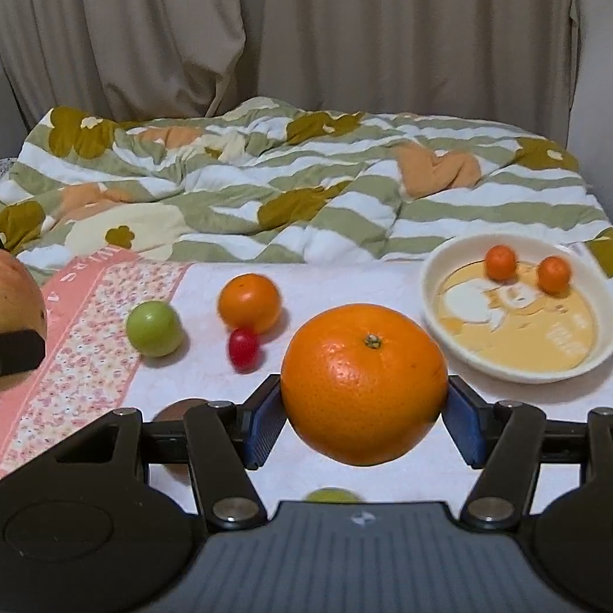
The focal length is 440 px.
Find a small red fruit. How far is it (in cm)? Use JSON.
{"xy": [242, 349], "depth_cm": 35.2}
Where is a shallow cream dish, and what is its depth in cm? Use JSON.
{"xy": [434, 295], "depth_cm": 41.0}
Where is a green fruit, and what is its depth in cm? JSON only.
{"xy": [152, 328], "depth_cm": 34.6}
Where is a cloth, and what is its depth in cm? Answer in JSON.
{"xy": [355, 284], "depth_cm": 44.5}
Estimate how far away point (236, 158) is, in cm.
111.3
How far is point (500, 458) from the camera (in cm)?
7.3
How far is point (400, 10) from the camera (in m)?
1.214
